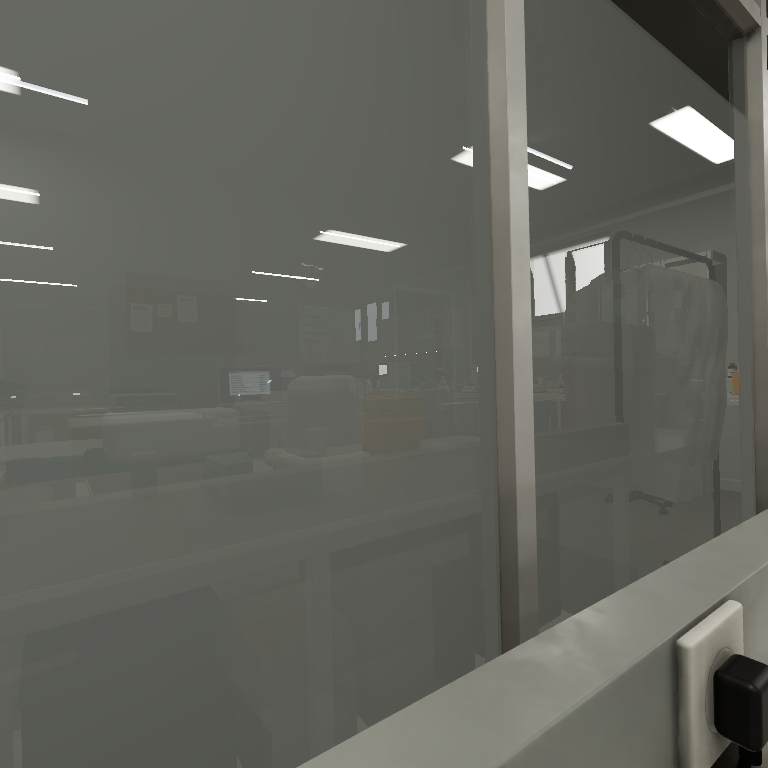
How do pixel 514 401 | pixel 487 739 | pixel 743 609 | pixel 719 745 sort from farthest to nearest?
pixel 514 401, pixel 743 609, pixel 719 745, pixel 487 739

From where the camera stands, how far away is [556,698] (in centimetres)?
22.0

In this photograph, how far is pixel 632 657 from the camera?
0.25 metres

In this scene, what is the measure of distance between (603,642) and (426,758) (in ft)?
0.44

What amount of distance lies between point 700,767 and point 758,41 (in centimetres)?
174.3

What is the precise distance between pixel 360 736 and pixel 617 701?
13.3 centimetres

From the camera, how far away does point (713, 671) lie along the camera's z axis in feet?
0.92

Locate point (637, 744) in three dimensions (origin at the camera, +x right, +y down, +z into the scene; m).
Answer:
(0.135, 0.191, 0.246)

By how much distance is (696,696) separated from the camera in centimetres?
26.8

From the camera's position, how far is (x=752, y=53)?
4.189 ft

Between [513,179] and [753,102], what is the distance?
115.8cm

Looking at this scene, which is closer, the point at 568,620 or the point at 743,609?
the point at 568,620

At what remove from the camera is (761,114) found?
1264 mm

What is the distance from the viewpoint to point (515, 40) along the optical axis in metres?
0.65

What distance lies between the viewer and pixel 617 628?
279 millimetres

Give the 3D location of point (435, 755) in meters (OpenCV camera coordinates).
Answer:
(0.021, 0.151, 0.188)

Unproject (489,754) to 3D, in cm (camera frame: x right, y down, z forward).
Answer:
(4.3, 15.1, 18.8)

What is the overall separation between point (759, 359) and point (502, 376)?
3.512ft

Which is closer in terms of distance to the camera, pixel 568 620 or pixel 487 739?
pixel 487 739

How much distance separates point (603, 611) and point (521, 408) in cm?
37.5

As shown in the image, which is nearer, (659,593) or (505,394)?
(659,593)

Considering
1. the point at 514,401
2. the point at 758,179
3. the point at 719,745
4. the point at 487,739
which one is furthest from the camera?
the point at 758,179

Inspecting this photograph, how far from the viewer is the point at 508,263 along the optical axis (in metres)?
0.65
